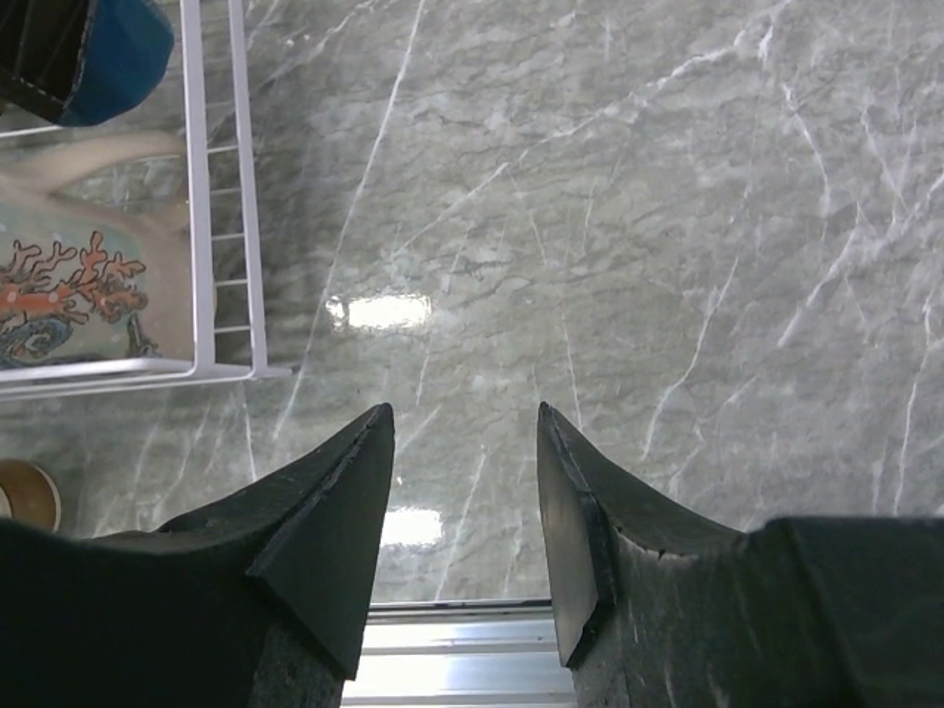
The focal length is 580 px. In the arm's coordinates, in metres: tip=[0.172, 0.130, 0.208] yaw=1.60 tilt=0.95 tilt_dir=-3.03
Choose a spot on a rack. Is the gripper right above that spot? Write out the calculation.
Rack: pixel (230, 235)
Going straight down, the gripper lands at: (518, 403)
Offset right in the image ≈ -0.182 m
Offset up in the image ≈ 0.107 m
Image right, in the arm's axes = (cos(yaw), sin(yaw)) = (cos(1.60), sin(1.60)) = (-0.029, 1.000)
Image up, in the arm's axes = (-sin(yaw), cos(yaw)) = (-1.000, -0.029)
Move = offset right * image right + offset up * image up = -0.182 * (-0.029, 1.000) + 0.107 * (-1.000, -0.029) = (-0.102, -0.185) m
Target = tip + move = (0.172, 0.130) + (-0.102, -0.185) = (0.070, -0.055) m
Distance to move = sqrt((-0.102)^2 + (-0.185)^2) = 0.211 m
Lined up (within 0.02 m)? 0.211 >= 0.02, so no
